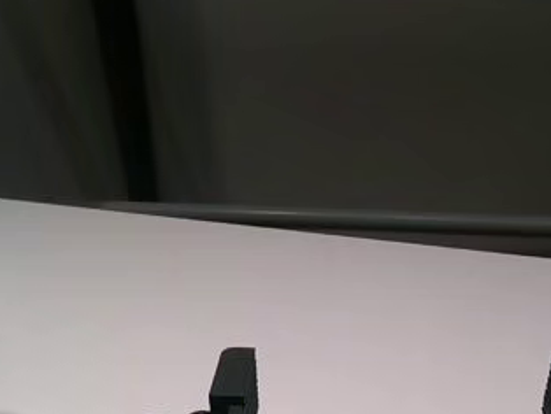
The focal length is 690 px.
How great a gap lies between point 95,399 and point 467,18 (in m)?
0.681

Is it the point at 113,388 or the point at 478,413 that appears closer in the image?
the point at 478,413

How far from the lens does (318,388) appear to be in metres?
0.333

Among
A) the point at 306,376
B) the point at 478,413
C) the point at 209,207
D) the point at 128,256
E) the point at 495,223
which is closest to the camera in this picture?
the point at 478,413

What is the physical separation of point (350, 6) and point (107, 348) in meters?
0.617

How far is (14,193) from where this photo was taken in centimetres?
80.1

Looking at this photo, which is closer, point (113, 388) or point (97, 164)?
point (113, 388)

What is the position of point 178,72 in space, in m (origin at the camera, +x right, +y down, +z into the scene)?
(-0.127, -0.176, 0.966)

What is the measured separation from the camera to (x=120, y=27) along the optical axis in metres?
0.985

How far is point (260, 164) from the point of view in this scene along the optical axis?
991 mm

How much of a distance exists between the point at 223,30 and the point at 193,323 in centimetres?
60.4

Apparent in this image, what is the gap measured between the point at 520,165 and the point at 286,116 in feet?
1.050

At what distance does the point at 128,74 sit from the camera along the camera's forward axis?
3.311 ft

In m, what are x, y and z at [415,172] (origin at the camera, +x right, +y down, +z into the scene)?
(0.192, -0.047, 0.946)

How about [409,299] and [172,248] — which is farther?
[172,248]

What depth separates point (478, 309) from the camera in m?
0.383

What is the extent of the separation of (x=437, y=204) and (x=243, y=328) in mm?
629

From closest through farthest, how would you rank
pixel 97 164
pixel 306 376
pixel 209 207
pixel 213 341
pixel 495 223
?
pixel 306 376 → pixel 213 341 → pixel 495 223 → pixel 209 207 → pixel 97 164

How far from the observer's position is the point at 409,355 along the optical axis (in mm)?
351

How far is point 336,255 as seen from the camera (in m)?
0.454

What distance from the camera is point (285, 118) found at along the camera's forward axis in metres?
0.954

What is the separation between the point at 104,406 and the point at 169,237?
0.575 feet

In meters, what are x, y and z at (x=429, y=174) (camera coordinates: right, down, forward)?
(0.210, -0.044, 0.941)
